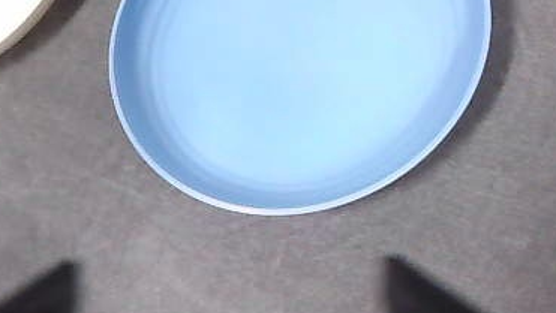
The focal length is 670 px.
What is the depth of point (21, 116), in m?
0.410
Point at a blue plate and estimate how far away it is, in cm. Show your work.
Position in the image: (301, 33)
Edge pixels: (111, 41), (487, 41)
Size in pixels = 487 - 111 = 376 px
Actual size ≈ 19.6 cm
Distance = focal length * actual size / size in pixels = 670 * 19.6 / 376 = 34.9 cm
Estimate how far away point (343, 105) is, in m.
0.347
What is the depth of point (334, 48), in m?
0.361
